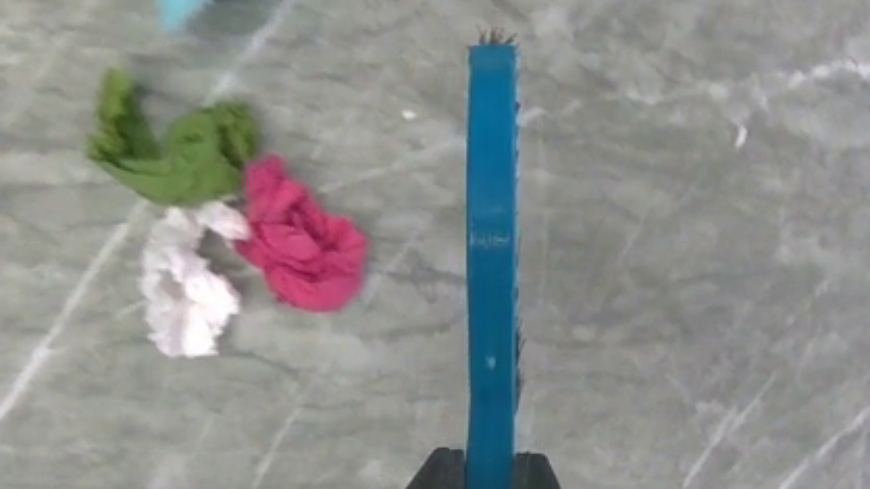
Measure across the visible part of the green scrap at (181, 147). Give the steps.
Physical size ≈ 4.1 cm
Edge pixels: (96, 125), (245, 165)
Size in the image = sqrt((245 - 96)^2 + (165 - 125)^2) = 154 px
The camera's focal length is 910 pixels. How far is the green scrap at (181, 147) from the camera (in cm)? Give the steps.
Distance from the camera = focal length * physical size / size in the image = 910 * 4.1 / 154 = 24.2 cm
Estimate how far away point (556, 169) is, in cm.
31.6
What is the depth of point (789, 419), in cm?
38.6
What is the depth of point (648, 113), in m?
0.32
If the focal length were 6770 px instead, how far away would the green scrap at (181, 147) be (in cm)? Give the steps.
Distance from the camera = focal length * physical size / size in the image = 6770 * 4.1 / 154 = 180.2 cm
